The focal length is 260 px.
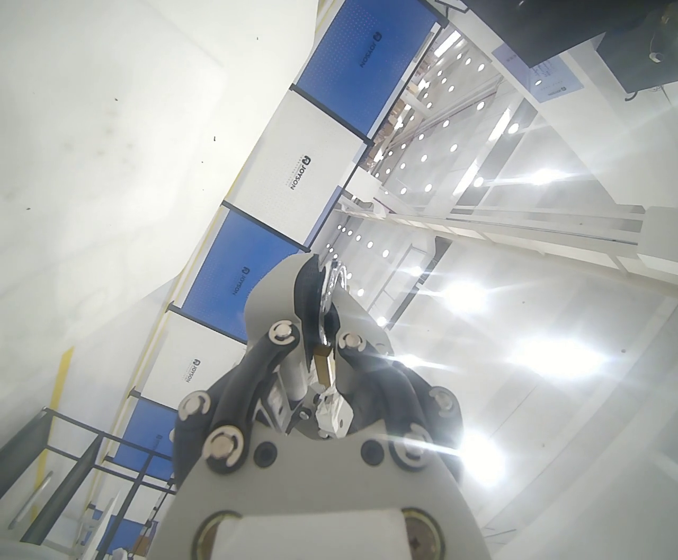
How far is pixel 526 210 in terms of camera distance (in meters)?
4.10

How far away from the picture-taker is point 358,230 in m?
7.07

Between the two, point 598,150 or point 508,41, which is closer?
point 508,41

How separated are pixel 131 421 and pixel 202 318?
87.57 inches

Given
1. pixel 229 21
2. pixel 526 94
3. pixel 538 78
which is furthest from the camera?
pixel 526 94

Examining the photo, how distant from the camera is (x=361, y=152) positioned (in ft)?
9.31

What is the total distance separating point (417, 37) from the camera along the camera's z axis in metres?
2.42

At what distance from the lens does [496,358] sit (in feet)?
14.65

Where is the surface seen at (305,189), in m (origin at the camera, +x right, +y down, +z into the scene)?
(-0.272, -1.063, 2.948)

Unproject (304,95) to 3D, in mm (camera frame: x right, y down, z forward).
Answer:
(-254, -1959, 2620)

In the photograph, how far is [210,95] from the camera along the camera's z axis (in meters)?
0.27

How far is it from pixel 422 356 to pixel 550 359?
213.2cm

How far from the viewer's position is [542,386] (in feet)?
13.34

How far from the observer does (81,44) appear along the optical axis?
0.11 m

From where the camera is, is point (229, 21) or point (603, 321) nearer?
point (229, 21)

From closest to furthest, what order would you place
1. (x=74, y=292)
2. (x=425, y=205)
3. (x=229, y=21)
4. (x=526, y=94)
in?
(x=229, y=21), (x=74, y=292), (x=526, y=94), (x=425, y=205)

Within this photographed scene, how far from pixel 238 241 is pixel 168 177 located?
9.745 feet

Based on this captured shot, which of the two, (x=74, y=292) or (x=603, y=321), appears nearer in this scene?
(x=74, y=292)

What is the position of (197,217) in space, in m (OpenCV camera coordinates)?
(-0.263, -0.126, 0.500)

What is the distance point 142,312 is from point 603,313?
633.5cm

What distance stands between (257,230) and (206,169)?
2791 mm

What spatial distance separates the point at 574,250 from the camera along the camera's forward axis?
3.82m

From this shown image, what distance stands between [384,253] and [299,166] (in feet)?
12.54
